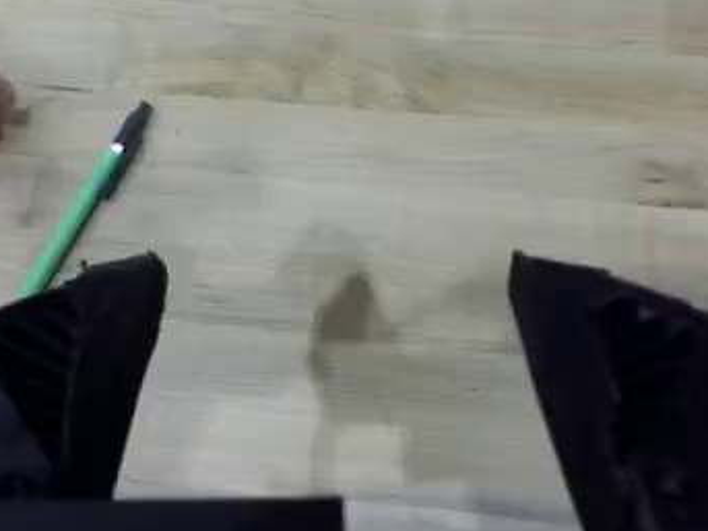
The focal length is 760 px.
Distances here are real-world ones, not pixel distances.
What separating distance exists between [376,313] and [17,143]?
0.25 meters

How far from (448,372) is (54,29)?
32.4cm

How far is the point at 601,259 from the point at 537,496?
13.7cm

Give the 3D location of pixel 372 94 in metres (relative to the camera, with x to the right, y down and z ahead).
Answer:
(0.011, -0.103, 0.450)

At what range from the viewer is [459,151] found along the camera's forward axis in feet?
1.46

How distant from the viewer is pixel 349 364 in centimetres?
43.9

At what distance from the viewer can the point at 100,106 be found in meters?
0.46

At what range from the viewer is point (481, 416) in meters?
0.43

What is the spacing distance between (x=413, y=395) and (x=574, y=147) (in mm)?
171

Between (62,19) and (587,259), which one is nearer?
(587,259)

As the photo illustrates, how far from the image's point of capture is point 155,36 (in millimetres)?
462

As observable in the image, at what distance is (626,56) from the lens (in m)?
0.44

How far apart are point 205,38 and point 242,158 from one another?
0.08 m

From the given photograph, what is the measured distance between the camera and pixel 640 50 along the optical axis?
0.44 meters

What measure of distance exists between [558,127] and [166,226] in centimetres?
24.0

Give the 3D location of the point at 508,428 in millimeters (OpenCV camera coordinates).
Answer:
(86, 91, 430)

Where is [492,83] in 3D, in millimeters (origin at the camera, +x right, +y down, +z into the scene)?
(82, -108, 446)

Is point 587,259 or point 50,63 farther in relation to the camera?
point 50,63

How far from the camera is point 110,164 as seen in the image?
448 millimetres

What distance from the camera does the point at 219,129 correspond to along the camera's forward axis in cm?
45.5
